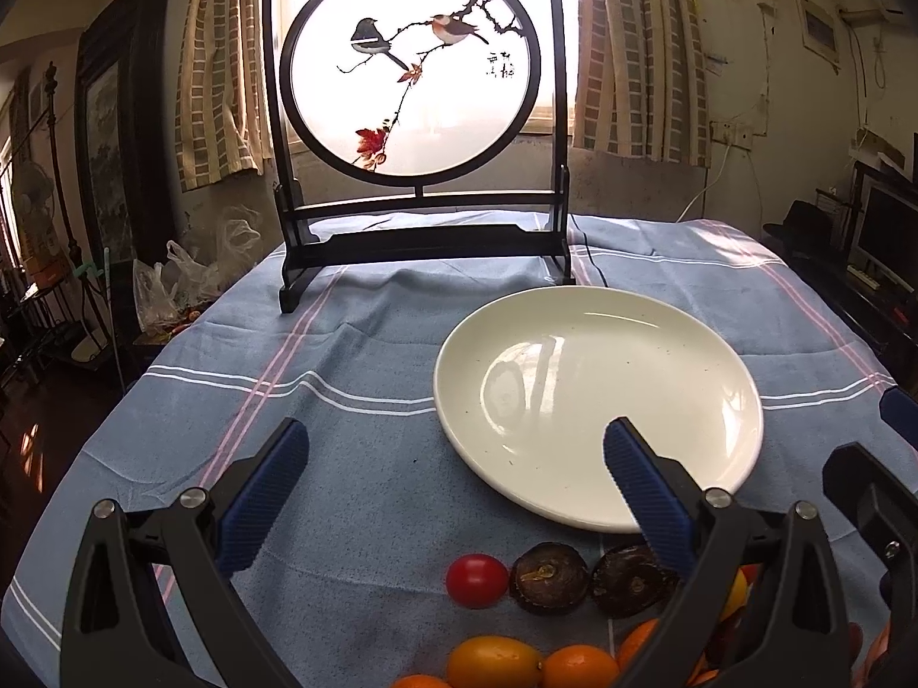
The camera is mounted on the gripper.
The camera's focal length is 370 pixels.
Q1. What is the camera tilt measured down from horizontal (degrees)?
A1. 37

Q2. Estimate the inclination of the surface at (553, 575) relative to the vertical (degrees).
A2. 74

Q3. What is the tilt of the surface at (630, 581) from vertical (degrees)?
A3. 67

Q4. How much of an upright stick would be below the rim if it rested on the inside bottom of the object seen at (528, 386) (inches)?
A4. 1.2

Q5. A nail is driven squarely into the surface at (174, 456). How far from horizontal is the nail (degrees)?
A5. 90

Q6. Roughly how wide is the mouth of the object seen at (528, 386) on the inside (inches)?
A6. 9.7

